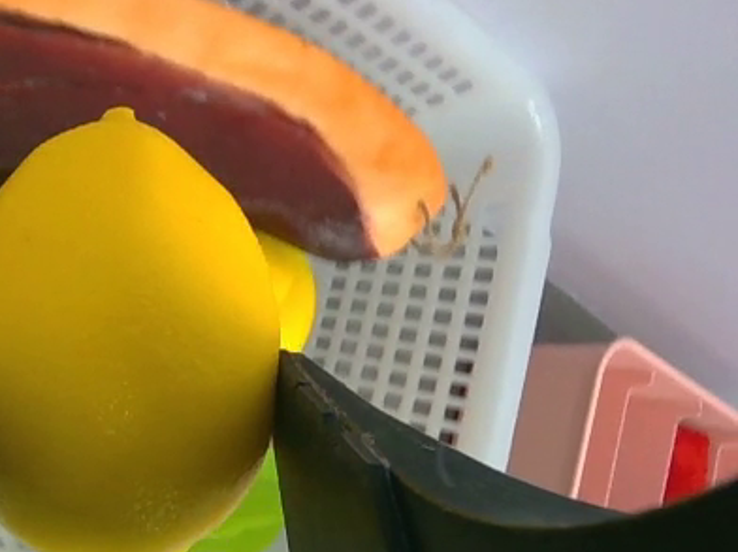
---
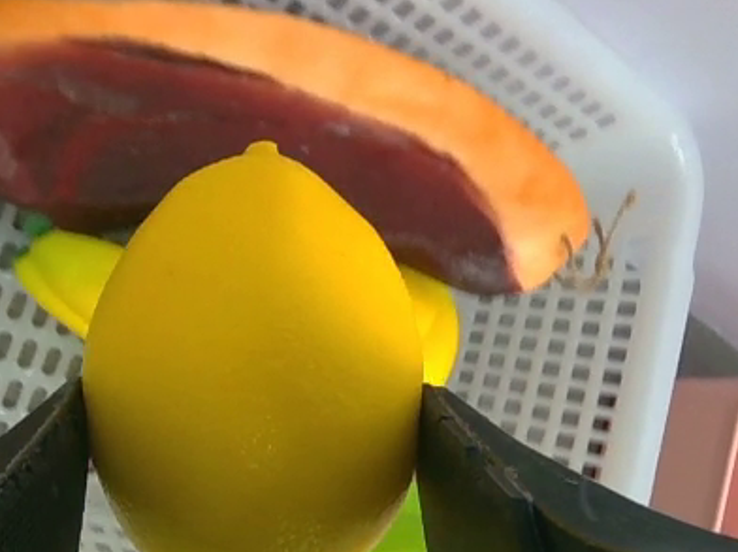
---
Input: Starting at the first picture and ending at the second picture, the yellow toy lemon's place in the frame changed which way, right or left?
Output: right
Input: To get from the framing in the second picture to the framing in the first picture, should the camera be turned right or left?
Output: right
